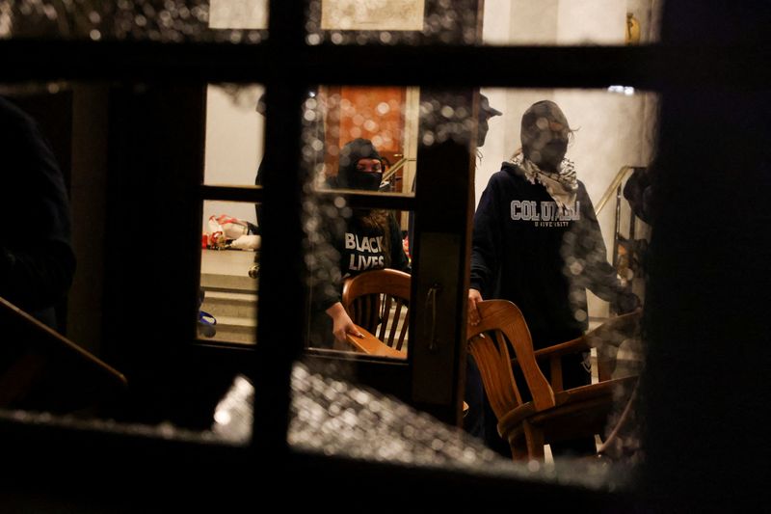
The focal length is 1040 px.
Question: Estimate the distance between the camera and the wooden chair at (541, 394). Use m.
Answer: 3.33m, roughly.

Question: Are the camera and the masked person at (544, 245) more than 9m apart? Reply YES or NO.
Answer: NO

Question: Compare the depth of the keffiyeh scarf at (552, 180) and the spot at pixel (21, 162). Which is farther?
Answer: The keffiyeh scarf at (552, 180) is deeper.

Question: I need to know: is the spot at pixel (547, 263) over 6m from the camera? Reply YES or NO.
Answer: NO

